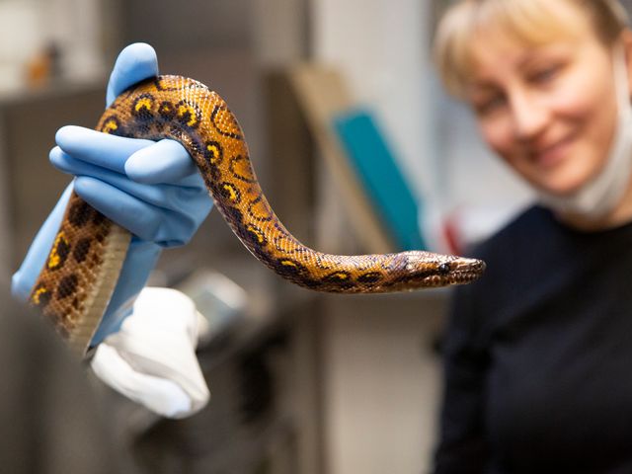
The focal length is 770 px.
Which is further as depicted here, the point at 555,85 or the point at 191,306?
the point at 555,85

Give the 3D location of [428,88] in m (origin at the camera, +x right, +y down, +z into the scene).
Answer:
(0.37, -0.49, 2.54)

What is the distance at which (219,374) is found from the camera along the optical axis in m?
1.69

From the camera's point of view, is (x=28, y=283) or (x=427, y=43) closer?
(x=28, y=283)

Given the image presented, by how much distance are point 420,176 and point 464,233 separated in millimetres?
439

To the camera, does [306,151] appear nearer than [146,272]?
No

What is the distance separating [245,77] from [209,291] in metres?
0.54

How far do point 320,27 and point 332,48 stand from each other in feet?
0.26

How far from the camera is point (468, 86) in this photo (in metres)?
1.14

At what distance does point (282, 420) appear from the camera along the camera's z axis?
2.12 m

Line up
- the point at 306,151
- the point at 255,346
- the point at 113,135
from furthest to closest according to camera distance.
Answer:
the point at 306,151 > the point at 255,346 > the point at 113,135

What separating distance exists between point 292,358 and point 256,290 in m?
0.33

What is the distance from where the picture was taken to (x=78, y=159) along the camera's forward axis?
56 cm

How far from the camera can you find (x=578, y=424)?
103 cm

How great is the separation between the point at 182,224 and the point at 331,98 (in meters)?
1.75

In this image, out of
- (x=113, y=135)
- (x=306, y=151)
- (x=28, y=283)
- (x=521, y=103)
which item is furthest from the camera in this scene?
(x=306, y=151)

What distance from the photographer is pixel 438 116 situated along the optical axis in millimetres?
2564

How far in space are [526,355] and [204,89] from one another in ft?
2.41

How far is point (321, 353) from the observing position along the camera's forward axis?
102 inches

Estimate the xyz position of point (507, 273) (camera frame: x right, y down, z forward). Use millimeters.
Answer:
(283, 53, 1142)

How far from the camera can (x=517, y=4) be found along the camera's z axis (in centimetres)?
105

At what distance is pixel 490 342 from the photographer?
118cm

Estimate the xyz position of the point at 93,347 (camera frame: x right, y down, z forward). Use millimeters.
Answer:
(-177, 87, 605)
